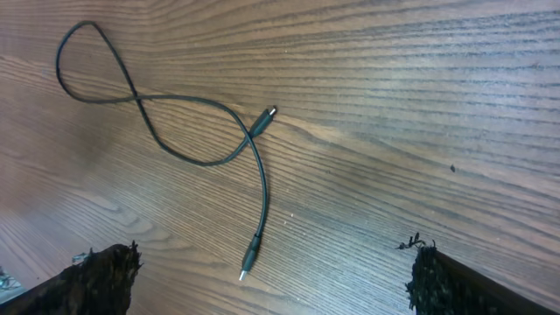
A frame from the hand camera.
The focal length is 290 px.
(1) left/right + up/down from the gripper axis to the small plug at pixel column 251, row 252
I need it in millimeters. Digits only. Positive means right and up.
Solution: (-26, -125)
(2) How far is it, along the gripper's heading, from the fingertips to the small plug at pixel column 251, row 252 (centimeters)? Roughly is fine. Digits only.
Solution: 14
